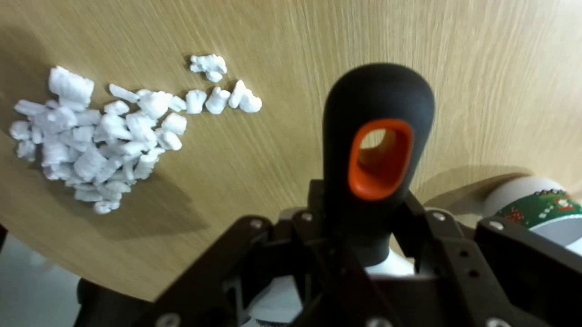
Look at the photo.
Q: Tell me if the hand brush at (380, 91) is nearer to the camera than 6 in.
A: yep
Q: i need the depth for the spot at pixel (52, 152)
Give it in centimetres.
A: roughly 33.5 cm
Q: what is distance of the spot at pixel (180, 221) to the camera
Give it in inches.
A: roughly 18.4 in
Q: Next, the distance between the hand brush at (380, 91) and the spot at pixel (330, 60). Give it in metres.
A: roughly 0.227 m
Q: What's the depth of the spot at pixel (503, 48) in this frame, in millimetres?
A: roughly 330 mm
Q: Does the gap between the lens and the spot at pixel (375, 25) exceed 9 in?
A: yep
